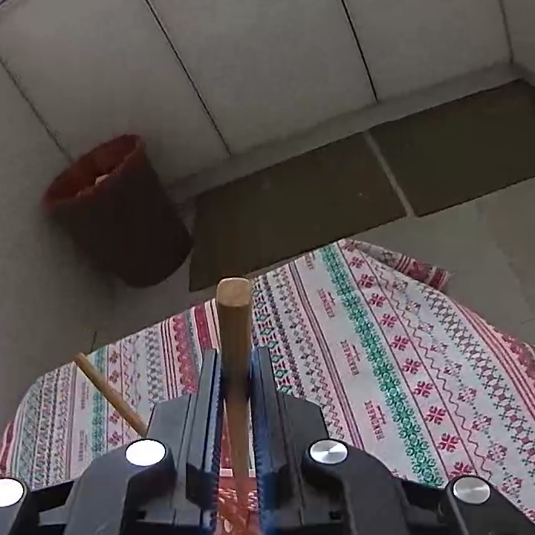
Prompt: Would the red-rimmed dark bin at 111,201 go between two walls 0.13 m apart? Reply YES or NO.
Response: NO

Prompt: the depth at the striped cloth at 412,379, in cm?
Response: Maybe 37.4 cm.

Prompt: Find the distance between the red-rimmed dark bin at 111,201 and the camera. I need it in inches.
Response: 36.9 in, roughly.

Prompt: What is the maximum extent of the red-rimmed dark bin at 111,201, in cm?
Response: I make the red-rimmed dark bin at 111,201 about 37.0 cm.

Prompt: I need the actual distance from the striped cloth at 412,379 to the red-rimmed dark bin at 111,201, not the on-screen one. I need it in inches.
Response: Around 29.0 in, point to point.

